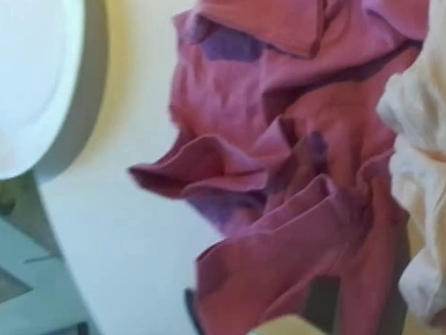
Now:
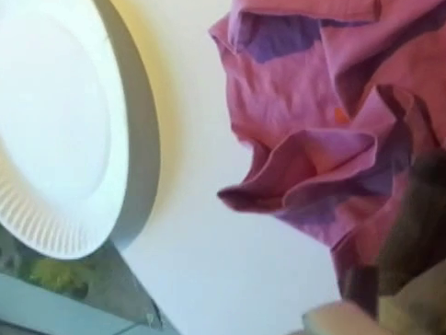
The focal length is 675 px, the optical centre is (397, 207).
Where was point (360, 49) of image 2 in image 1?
[288, 77]
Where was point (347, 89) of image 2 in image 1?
[271, 106]
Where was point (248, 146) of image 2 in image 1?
[177, 128]
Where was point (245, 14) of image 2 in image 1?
[201, 17]
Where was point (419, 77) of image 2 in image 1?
[329, 117]
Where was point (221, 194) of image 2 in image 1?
[131, 170]
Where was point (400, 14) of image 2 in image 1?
[331, 60]
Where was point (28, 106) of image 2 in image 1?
out of view
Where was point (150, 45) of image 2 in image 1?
[119, 11]
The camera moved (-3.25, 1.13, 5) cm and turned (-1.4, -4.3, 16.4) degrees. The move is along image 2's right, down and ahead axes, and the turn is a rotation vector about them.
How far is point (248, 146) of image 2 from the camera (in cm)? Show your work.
Same point in image 1: (177, 128)
Lens distortion: small
With the camera's turn undone = (177, 128) rotated by (1.4, 4.3, -16.4) degrees = (216, 170)
Disparity in x = 216 - 248 = -32 px
Pixels from centre = 216 - 397 = -181 px
Depth = (focal length * move right - pixels from centre * move ahead) / disparity = (675 * (-3.25) - (-181) * 5) / (-32) = (-2193.75 - (-905)) / (-32) = -1288.75 / (-32) = 40.3 cm
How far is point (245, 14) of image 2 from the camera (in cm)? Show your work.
Same point in image 1: (201, 17)
Lens distortion: small
With the camera's turn undone = (201, 17) rotated by (1.4, 4.3, -16.4) degrees = (206, 59)
Disparity in y = 59 - 14 = 45 px
Pixels from centre = 59 - 207 = -148 px
Depth = (focal length * move down - pixels from centre * move ahead) / disparity = (675 * 1.13 - (-148) * 5) / 45 = (762.75 - (-740)) / 45 = 1502.75 / 45 = 33.4 cm
